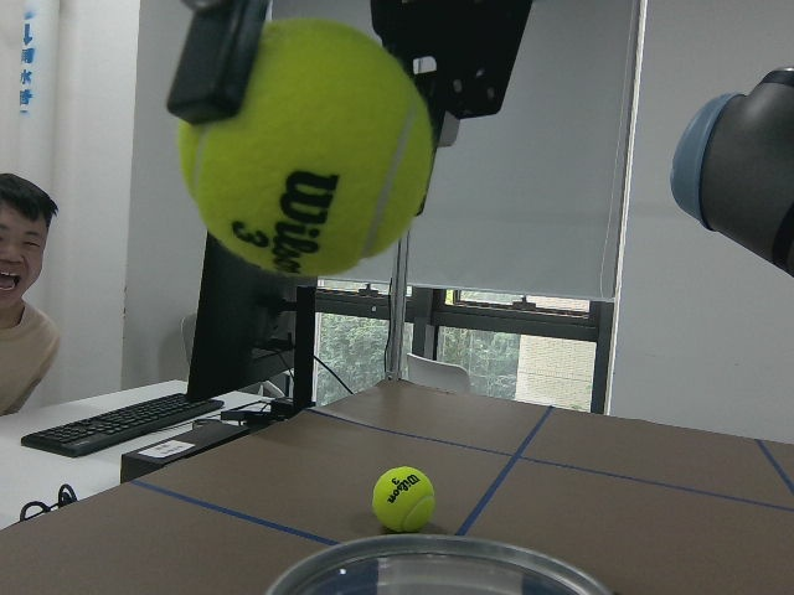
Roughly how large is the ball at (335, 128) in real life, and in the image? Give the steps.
Physical span ≈ 6.5 cm
Edge pixels: (228, 249), (396, 60)
Span in pixels = √((396 − 228)² + (249 − 60)²) = 253 px
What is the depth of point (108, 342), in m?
2.22
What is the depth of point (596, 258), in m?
2.38
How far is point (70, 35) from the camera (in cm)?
220.4
